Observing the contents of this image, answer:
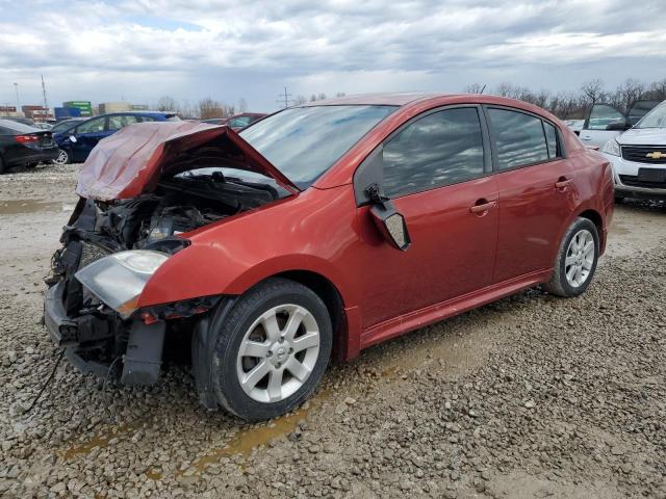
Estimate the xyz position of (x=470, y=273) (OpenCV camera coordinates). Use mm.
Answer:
(917, 163, 3543)

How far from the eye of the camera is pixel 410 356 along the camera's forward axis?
3.50 metres

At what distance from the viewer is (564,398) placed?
300 centimetres

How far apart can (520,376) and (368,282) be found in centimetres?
115

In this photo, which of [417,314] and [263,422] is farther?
[417,314]

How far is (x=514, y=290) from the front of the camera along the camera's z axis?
3.93 m

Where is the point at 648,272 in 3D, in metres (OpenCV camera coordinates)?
(3.13, 0.23, 5.28)

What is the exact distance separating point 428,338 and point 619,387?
3.97ft

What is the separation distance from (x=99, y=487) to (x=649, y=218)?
838cm

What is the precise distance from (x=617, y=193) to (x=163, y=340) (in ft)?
27.3

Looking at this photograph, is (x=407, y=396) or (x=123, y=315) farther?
(x=407, y=396)

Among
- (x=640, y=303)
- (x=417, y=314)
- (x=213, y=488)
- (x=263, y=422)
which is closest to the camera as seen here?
(x=213, y=488)

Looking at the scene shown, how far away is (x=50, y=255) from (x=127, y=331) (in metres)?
3.79

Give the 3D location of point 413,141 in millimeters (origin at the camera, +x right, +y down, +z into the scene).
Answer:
(493, -658, 3254)

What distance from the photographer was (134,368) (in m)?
2.42

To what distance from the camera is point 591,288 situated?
4828 millimetres

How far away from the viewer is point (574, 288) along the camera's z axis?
4492 millimetres

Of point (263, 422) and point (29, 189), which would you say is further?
point (29, 189)

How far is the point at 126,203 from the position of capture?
345 centimetres

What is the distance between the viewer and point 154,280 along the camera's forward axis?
2.34 m

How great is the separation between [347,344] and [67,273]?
1.75 meters

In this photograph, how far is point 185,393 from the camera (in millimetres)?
3006

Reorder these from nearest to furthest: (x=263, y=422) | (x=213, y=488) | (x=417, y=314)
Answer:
(x=213, y=488)
(x=263, y=422)
(x=417, y=314)
